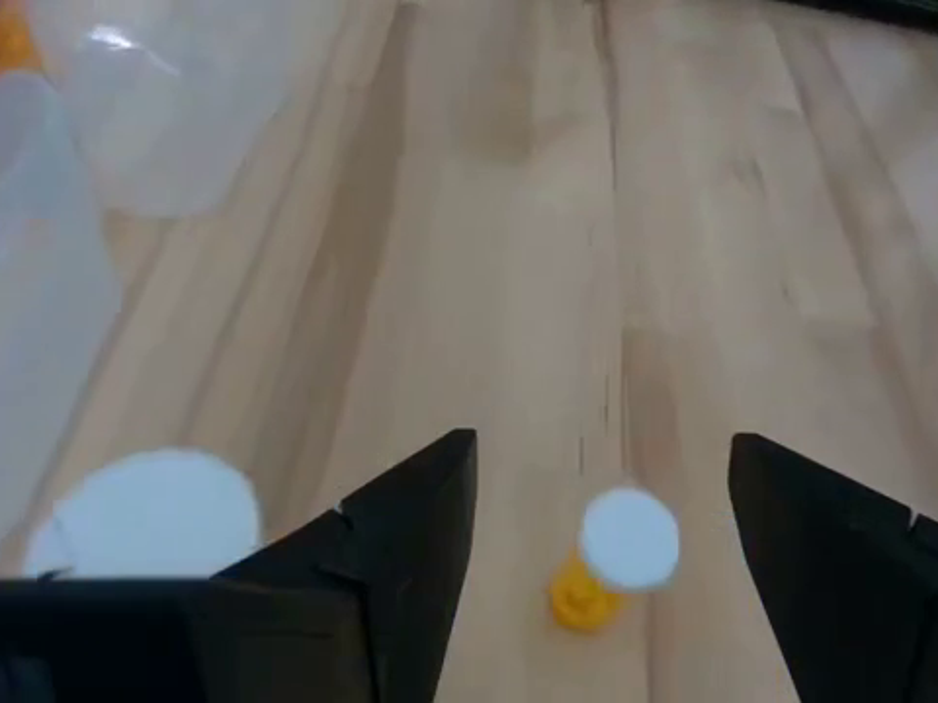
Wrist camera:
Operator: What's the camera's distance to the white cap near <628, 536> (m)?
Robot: Close to 0.17 meters.
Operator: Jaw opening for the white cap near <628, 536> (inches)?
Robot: 1 inch or so.
